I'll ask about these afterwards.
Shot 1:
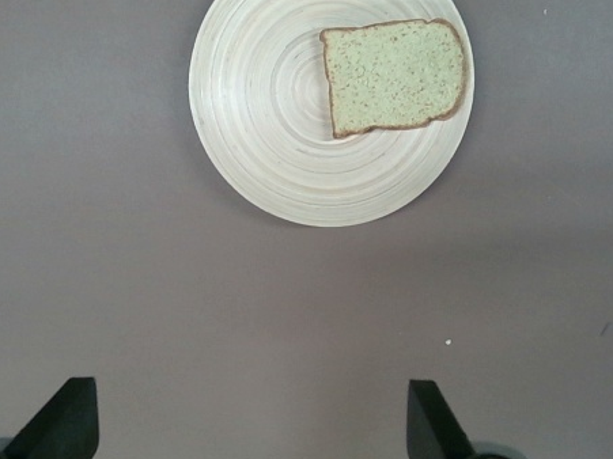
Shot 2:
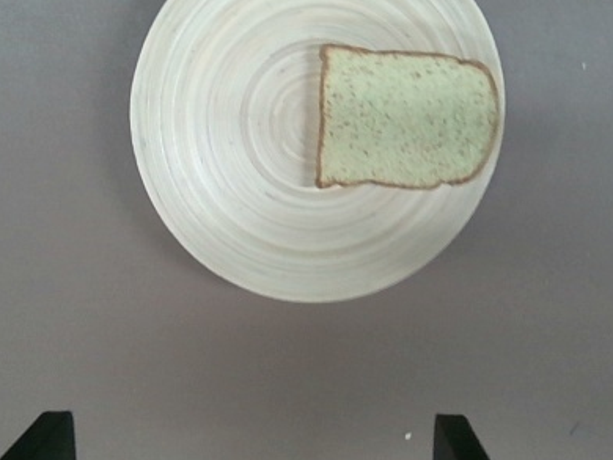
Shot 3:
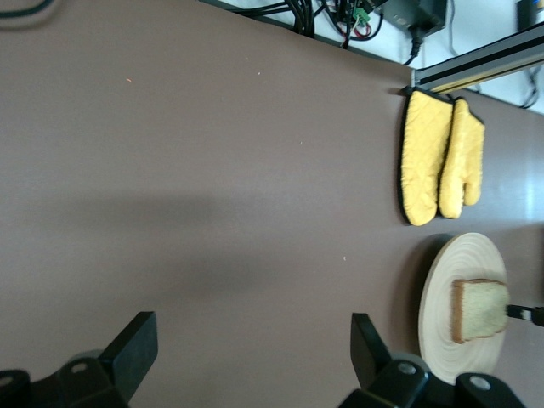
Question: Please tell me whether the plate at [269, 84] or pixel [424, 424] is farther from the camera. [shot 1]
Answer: The plate at [269, 84].

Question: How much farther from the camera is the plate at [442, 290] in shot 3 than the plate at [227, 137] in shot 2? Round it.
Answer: 10 cm.

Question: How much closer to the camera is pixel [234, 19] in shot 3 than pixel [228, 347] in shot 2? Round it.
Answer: 17 cm.

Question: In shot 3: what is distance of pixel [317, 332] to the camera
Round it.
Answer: 46 cm.

